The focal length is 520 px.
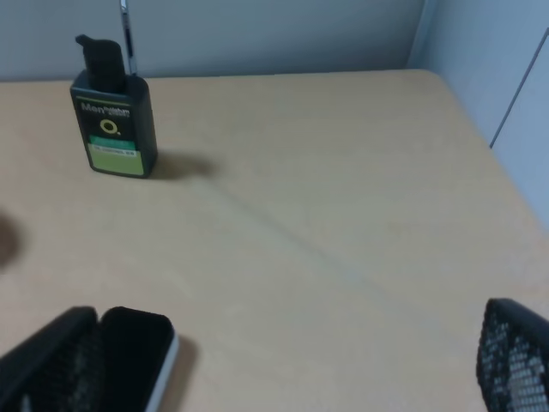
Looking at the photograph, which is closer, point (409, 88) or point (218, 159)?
point (218, 159)

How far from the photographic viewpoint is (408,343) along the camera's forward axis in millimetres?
429

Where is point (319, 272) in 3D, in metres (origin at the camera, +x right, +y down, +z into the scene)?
(0.039, 0.059, 0.472)

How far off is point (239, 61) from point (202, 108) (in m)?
0.147

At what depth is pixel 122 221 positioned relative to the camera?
0.495 meters

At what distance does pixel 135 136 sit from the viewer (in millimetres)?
498

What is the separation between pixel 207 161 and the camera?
0.564 meters

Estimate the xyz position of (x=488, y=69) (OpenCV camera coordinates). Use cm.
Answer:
(25.3, -16.4, 63.0)

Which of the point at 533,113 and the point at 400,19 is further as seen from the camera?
the point at 400,19

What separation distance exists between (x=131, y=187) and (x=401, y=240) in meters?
0.272

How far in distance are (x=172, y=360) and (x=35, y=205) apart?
220 mm

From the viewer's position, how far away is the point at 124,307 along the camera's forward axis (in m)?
0.406

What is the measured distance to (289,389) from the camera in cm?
39.4

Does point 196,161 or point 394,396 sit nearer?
point 394,396

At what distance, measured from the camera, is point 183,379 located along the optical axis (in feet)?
1.287

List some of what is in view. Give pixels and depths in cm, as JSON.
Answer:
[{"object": "counter", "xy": [343, 215], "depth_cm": 52.3}]

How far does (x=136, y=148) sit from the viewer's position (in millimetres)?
507

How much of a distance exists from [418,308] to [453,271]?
59 millimetres
